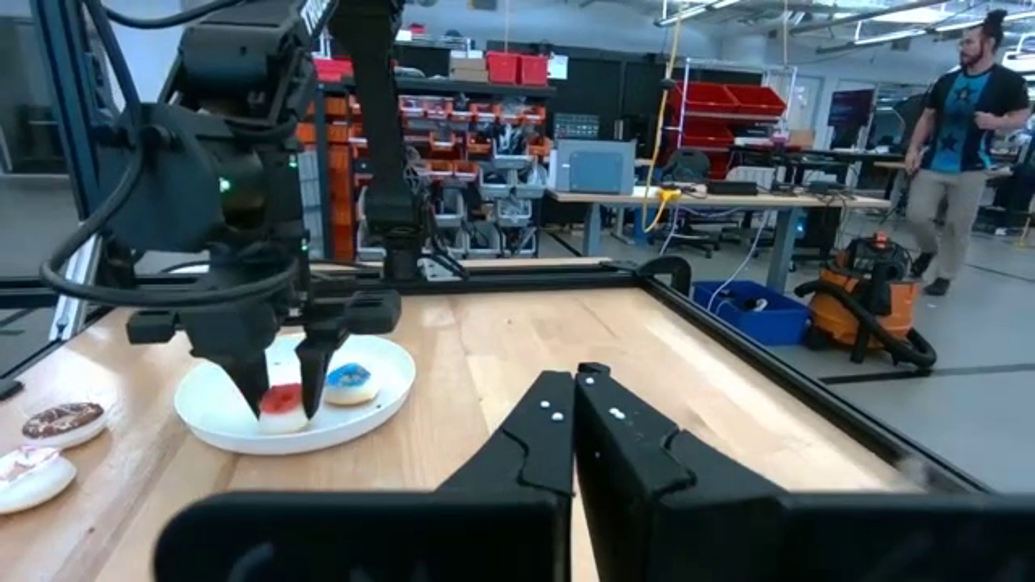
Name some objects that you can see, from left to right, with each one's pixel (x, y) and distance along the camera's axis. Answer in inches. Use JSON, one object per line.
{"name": "chocolate donut", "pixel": [57, 421], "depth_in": 15.1}
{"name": "red storage bin", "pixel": [503, 68], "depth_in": 95.7}
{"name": "red storage bin", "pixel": [534, 70], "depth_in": 96.4}
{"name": "gray metal box", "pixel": [599, 167], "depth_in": 90.4}
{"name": "red storage bin", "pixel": [699, 97], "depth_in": 116.9}
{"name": "red storage bin", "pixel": [704, 134], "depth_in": 121.5}
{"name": "red storage bin", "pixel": [751, 101], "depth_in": 121.2}
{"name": "blue plastic bin", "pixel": [785, 320], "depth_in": 95.2}
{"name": "orange vacuum cleaner", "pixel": [864, 299], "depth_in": 90.7}

